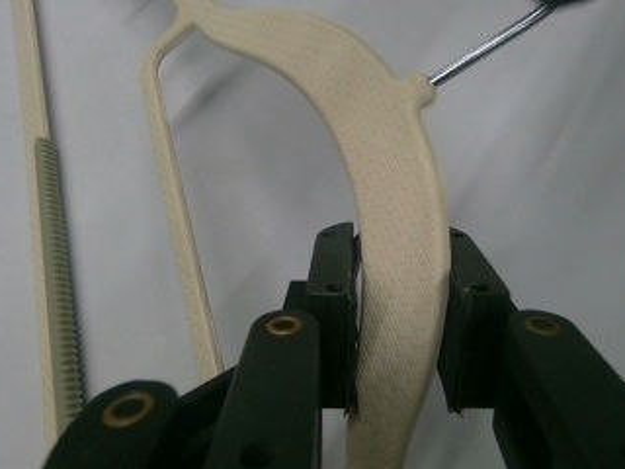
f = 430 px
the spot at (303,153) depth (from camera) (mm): 144
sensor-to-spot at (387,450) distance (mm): 74
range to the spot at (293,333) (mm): 65
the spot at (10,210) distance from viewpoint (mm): 156
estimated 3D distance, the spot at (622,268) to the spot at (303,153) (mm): 103
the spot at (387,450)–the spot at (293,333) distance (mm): 30
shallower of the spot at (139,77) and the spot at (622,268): spot at (622,268)
